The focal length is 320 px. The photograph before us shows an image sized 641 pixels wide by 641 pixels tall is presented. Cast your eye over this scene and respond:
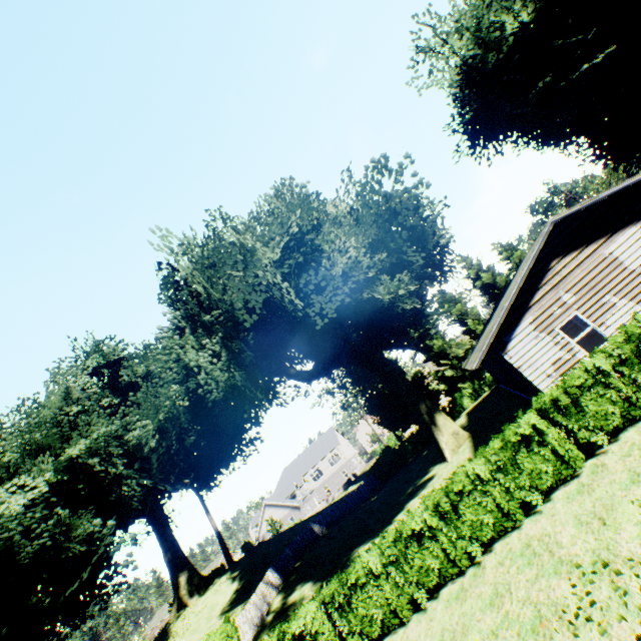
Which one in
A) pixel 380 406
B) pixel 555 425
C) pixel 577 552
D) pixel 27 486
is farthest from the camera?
pixel 380 406

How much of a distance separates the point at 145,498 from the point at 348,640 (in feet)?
94.6

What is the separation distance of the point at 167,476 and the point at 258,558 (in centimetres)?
1220

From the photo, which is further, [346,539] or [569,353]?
[346,539]

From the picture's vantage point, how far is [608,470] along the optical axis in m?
7.77

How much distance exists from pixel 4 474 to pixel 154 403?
11822 mm

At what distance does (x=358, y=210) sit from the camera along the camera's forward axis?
2231 centimetres

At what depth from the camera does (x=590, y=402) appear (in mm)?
8820

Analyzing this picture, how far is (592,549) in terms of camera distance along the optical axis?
20.0 ft

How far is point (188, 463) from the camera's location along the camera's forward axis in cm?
3453

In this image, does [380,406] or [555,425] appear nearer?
[555,425]

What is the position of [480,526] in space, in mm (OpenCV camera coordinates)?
(4357, 5614, 8742)

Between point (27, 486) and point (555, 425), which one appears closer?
point (555, 425)

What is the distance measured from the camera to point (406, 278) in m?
18.5

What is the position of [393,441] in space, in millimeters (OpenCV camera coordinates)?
(14642, 24335, 64625)

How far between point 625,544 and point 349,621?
721 centimetres

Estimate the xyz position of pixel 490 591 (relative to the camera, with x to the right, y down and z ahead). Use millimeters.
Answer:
(3851, 6145, 7270)

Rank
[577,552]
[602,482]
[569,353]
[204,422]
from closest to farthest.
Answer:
[577,552] < [602,482] < [569,353] < [204,422]

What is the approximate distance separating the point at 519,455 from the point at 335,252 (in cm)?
1201

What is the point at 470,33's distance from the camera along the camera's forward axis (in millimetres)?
19031

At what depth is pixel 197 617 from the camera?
27719mm

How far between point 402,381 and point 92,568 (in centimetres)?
2544

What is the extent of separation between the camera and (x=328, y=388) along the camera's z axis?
185ft
